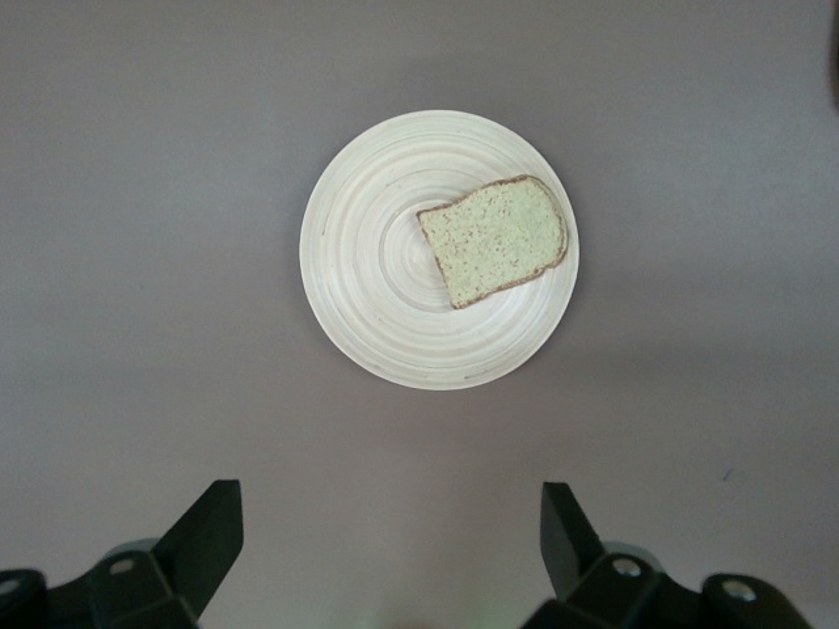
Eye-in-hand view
> which way to nudge the arm for the plate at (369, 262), left or right
Left
> you're the gripper. is the toast less than 60 cm from your fingertips? Return a boolean.
True
> need the TCP aimed at the plate, camera frame up or down?
Up
> Question for the scene: gripper goes 24 cm ahead in its facing direction — is the plate still beyond it? Return a boolean.
True
